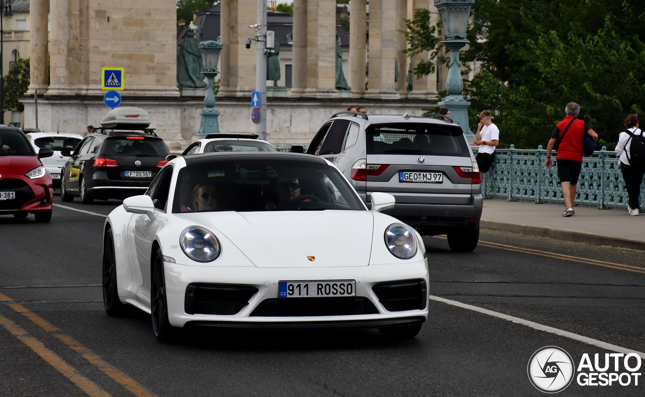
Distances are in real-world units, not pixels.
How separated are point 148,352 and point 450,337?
2.06 m

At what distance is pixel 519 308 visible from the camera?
903 cm

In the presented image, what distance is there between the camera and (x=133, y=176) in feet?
77.9

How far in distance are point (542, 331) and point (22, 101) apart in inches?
1440

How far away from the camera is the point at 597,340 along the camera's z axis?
24.6ft

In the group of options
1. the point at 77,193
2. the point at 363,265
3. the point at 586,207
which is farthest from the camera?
the point at 77,193

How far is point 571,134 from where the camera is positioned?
1877 cm

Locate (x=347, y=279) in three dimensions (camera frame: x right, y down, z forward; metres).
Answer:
(0.15, 0.50, 6.82)

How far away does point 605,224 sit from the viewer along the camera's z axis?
17234 millimetres

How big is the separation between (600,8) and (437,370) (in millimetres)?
19800

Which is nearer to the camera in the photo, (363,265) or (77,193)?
(363,265)

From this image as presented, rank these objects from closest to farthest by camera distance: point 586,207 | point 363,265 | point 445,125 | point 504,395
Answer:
point 504,395 < point 363,265 < point 445,125 < point 586,207

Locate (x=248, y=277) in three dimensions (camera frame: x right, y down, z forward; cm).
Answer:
(-45, 48, 674)

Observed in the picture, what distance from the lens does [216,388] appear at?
5984mm

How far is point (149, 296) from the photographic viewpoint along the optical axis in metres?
7.60

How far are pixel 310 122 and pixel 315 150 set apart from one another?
2882cm

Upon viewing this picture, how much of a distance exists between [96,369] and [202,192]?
68.0 inches

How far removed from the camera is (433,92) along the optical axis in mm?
49750

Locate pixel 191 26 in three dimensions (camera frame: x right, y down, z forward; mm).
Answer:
(-5109, -6689, 43219)

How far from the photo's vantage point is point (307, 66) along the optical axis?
46250 mm

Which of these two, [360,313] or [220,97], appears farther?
[220,97]

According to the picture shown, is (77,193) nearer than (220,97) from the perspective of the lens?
Yes

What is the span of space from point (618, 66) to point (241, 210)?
15681 millimetres
